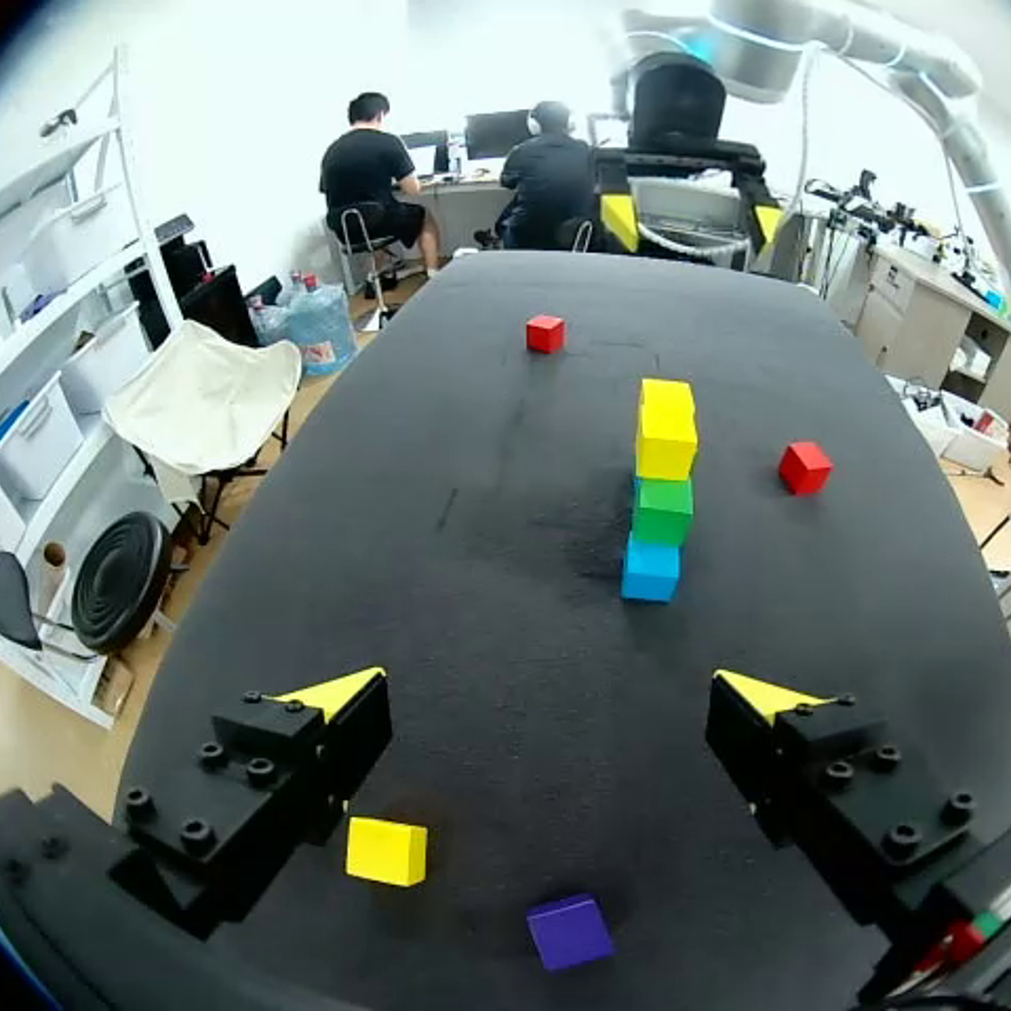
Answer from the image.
Q: With a horizontal ruler's zero at the left edge of the photo, which has the larger reading, the blue cube at [649, 563] or the yellow cube at [388, 851]?
A: The blue cube
Q: If this photo were flipped left-to-right, would the yellow cube at [388, 851] appear to the right or left of the red cube at [805, 468]?
A: Right
Q: If a tracker's offset is estimated x minus true x (rightward positive), and it put the estimate on the red cube at [805, 468] when the truth was the blue cube at [649, 563], is the offset negative or positive?
A: Positive
Q: Does a band rising from the image's bottom edge touch the yellow cube at [388, 851] before it touches the red cube at [805, 468]?
A: Yes
Q: A gripper starting at the camera moves straight at a fixed speed. Which of the yellow cube at [388, 851] or the blue cube at [649, 563] takes less time to reach?
A: The yellow cube
